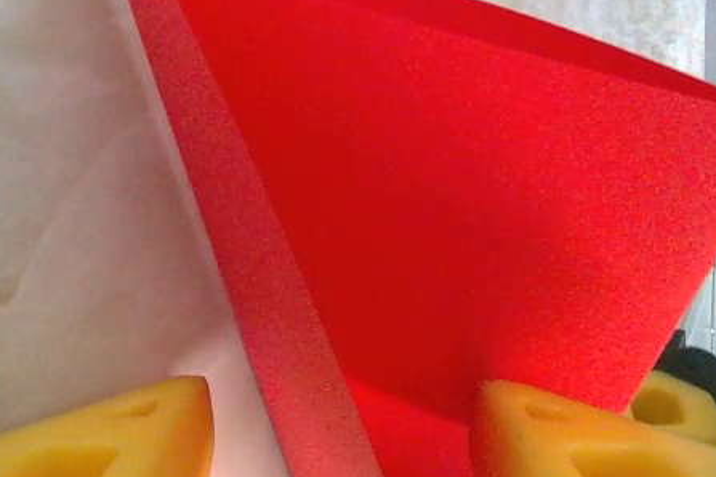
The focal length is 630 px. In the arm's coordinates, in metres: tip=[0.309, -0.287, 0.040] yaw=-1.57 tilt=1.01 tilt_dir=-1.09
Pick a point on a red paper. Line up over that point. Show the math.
Red paper: at (474, 207)
Going straight down, the gripper lands at: (248, 381)
Gap right in the image: about 0.009 m
Gap up in the image: about 0.030 m
Image right, in the arm's axes = (cos(yaw), sin(yaw)) = (cos(-1.57), sin(-1.57)) = (0.001, -1.000)
Image up, in the arm's axes = (-sin(yaw), cos(yaw)) = (1.000, 0.001)
Move = gap right * image right + gap up * image up = 0.009 * (0.001, -1.000) + 0.030 * (1.000, 0.001) = (0.030, -0.009) m
Goal = tip + move = (0.309, -0.287) + (0.030, -0.009) = (0.339, -0.296) m
Length of the move = sqrt(0.030^2 + (-0.009)^2) = 0.031 m
Lined up before the move (within 0.02 m)? 0.031 >= 0.02, so no
